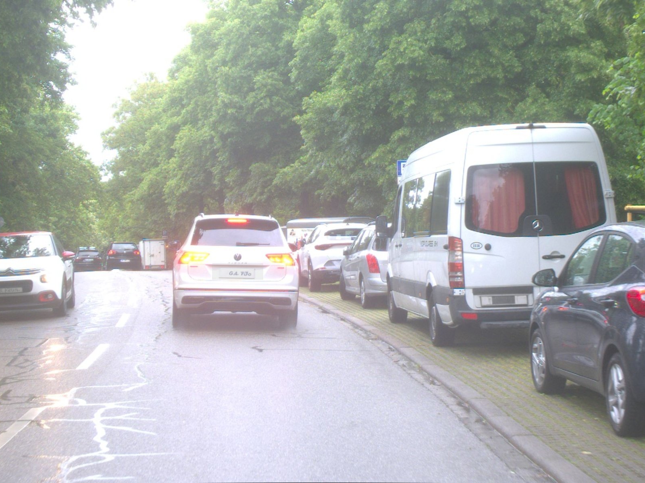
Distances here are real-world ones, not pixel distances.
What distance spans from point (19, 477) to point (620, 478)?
3596mm

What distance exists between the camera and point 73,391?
1261 cm

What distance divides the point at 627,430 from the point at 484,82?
94.2 ft

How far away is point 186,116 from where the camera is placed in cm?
7792

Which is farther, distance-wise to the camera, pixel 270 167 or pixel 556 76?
pixel 270 167

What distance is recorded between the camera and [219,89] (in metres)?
71.1

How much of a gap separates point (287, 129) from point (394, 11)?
25.1 m

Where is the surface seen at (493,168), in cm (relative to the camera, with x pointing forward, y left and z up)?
(1531, -189, 81)

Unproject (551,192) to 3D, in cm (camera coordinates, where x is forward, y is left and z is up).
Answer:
(1520, -252, 54)

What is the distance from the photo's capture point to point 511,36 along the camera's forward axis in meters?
38.5

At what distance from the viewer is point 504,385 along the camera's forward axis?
1308 centimetres

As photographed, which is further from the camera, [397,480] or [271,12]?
[271,12]

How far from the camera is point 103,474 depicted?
8.39 metres

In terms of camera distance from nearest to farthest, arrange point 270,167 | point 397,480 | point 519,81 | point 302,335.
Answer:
point 397,480 < point 302,335 < point 519,81 < point 270,167

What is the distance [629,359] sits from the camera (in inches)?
381

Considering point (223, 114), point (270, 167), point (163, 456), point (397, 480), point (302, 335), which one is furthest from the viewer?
point (223, 114)

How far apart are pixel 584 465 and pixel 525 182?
686 centimetres

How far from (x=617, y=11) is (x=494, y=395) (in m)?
4.07

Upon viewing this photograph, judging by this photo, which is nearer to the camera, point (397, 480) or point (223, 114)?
point (397, 480)

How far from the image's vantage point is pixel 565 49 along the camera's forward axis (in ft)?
125

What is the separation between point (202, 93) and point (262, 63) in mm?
9387

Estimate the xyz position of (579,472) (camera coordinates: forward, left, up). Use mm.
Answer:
(8434, -1565, -1401)

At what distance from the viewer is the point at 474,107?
124 feet
